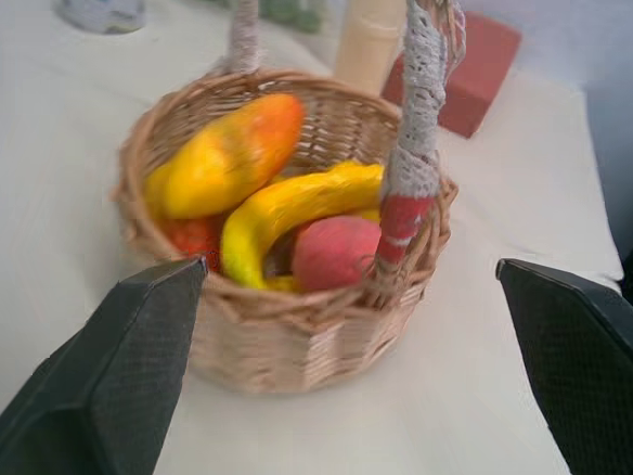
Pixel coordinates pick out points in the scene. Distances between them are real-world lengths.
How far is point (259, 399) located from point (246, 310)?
0.087 metres

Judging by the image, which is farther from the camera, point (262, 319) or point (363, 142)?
point (363, 142)

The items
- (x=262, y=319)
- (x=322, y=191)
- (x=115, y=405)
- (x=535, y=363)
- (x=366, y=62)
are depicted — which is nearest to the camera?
(x=115, y=405)

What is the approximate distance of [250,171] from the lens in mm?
254

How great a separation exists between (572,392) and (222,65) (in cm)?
28.4

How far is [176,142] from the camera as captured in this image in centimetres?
27.5

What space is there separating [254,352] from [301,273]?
0.055m

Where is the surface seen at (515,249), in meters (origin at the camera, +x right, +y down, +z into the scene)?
(0.173, 0.011, 0.367)

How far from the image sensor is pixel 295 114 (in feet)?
0.913

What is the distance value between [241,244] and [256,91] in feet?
0.392

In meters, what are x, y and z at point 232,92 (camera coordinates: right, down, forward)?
(-0.057, -0.098, 0.288)

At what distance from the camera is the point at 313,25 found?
1.765 feet

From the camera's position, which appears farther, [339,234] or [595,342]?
[339,234]

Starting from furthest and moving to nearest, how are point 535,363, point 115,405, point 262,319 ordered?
point 262,319
point 535,363
point 115,405

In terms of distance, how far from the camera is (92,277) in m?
0.276

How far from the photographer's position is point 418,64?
12.9 centimetres

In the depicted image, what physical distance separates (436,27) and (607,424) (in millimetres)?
110

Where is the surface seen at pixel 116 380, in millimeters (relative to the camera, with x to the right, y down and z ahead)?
(-28, 20, 60)

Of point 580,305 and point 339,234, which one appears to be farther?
point 339,234

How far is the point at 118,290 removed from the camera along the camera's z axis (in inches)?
2.91

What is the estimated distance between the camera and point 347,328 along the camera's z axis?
0.195m

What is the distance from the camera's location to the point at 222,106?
0.289m

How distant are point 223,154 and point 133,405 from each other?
197 mm
